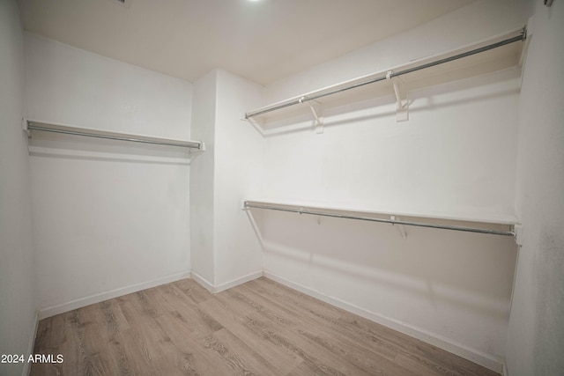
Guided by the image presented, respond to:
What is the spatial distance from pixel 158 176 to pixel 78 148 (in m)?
0.76

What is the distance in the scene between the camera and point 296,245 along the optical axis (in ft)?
8.95

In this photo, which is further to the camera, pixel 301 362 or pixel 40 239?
pixel 40 239

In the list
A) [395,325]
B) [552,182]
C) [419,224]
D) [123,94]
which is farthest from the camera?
[123,94]

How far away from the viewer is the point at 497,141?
5.00 ft

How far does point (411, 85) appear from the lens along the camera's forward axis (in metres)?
1.86

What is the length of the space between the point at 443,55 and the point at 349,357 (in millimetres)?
2168

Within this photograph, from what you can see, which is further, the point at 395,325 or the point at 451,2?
the point at 395,325

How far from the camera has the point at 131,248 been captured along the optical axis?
2592 millimetres

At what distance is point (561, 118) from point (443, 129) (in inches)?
36.8

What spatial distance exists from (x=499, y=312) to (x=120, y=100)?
3.78 metres

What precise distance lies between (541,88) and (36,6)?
3191 millimetres

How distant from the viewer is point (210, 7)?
1.69m

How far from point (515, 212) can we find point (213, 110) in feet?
9.11

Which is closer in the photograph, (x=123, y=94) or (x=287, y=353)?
(x=287, y=353)

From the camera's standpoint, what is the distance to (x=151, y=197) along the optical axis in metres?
2.72

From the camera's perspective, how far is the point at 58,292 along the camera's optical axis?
216 cm

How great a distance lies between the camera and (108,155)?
7.90ft

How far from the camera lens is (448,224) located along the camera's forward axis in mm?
1557

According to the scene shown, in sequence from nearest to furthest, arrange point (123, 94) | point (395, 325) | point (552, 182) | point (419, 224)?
point (552, 182) < point (419, 224) < point (395, 325) < point (123, 94)

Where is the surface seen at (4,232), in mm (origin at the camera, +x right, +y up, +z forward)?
(-1372, -222, 1129)

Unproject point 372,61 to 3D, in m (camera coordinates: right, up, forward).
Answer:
(0.83, 1.17, 2.10)

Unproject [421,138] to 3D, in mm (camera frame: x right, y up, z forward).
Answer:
(1112, 393, 1815)
